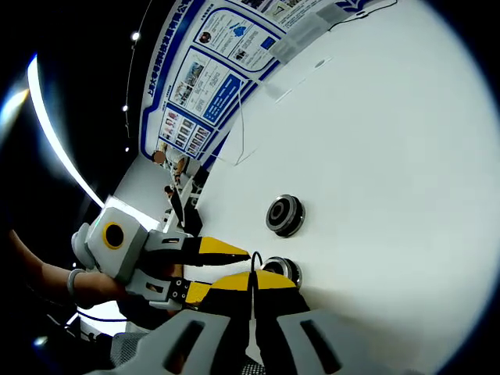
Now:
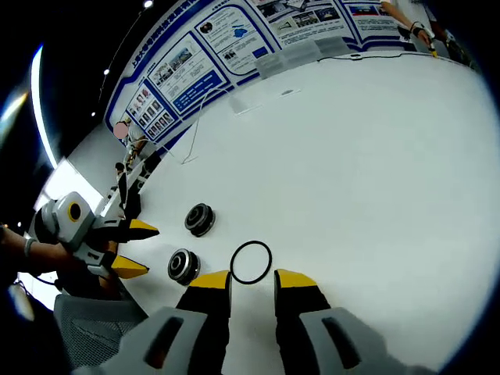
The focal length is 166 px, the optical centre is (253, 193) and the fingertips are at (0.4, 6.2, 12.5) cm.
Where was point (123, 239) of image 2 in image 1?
[195, 263]
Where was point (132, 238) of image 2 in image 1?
[208, 263]
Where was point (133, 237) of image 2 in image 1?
[209, 263]
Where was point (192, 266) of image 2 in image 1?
[293, 276]
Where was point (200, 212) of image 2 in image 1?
[286, 206]
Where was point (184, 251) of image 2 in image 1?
[277, 259]
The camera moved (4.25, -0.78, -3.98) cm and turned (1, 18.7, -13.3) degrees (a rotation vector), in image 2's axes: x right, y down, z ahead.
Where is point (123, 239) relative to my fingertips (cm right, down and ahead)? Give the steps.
In image 1: (195, 263)
Lens distortion: too large to triangulate
Depth by eye ≈ 18.2 cm
Right of the camera ≈ -19.0 cm
Down from the camera ≈ 6.8 cm
From the fingertips = (right, down, depth) − fingertips = (-19.0, 6.8, 18.2) − (0.4, 6.2, 12.5) = (-19.4, 0.6, 5.7) cm
Between the fingers? no
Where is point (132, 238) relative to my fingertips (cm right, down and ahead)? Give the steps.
In image 1: (208, 263)
Lens distortion: too large to triangulate
Depth by eye ≈ 18.7 cm
Right of the camera ≈ -17.5 cm
Down from the camera ≈ 6.6 cm
From the fingertips = (right, down, depth) − fingertips = (-17.5, 6.6, 18.7) − (0.4, 6.2, 12.5) = (-17.9, 0.4, 6.2) cm
Between the fingers? no
